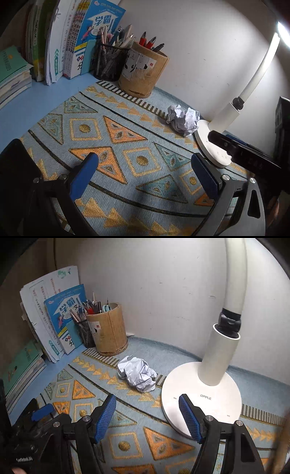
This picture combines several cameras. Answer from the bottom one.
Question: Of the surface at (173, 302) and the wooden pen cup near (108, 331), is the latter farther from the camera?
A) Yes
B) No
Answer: A

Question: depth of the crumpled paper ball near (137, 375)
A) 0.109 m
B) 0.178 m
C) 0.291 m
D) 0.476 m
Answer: B

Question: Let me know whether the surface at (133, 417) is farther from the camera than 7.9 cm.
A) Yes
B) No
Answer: A

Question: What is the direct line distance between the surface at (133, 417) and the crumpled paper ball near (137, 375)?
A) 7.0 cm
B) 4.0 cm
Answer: A

